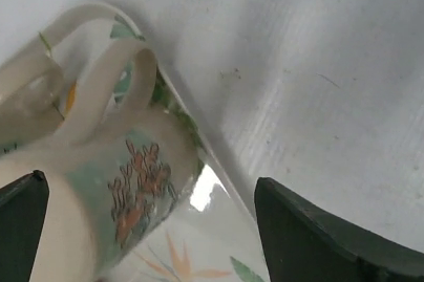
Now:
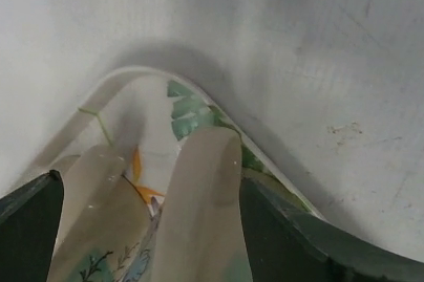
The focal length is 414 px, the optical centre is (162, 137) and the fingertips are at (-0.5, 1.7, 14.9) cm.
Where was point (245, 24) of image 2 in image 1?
out of view
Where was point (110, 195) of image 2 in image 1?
[41, 113]
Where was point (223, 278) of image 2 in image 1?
[123, 134]
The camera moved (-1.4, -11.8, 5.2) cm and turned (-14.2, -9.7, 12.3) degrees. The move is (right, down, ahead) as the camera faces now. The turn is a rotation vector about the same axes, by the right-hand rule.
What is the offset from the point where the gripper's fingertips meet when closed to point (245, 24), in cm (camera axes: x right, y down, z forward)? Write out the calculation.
Same point in image 1: out of view, so can't triangulate
Depth by eye ~ 19.1 cm
Right of the camera = (x - centre x) * depth / focal length = (245 - 162) * 19.1 / 414 = 3.8 cm
Down from the camera = (y - centre y) * depth / focal length = (24 - 137) * 19.1 / 414 = -5.2 cm
From the fingertips = (right, down, depth) - fingertips = (3.8, -5.2, 19.1) - (-0.5, 1.7, 14.9) = (4.3, -6.9, 4.2) cm
Between the fingers? no
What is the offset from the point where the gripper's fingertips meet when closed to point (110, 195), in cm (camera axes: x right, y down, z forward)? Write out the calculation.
Same point in image 1: (41, 113)
Lens distortion: small
Corrected for the turn = (41, 113) rotated by (14.2, 9.7, -12.3) degrees = (97, 29)
Shift in y = 29 - 195 = -166 px
Pixels from centre = 29 - 137 = -108 px
Depth = (focal length * move down - pixels from centre * move ahead) / shift = (414 * (-11.8) - (-108) * 5.2) / (-166) = (-4885.2 - (-561.6)) / (-166) = -4323.6 / (-166) = 26.0 cm
Right of the camera = (x - centre x) * depth / focal length = (110 - 162) * 26.0 / 414 = -3.3 cm
Down from the camera = (y - centre y) * depth / focal length = (195 - 137) * 26.0 / 414 = 3.6 cm
From the fingertips = (right, down, depth) - fingertips = (-3.3, 3.6, 26.0) - (-0.5, 1.7, 14.9) = (-2.8, 1.9, 11.1) cm
Between the fingers? no
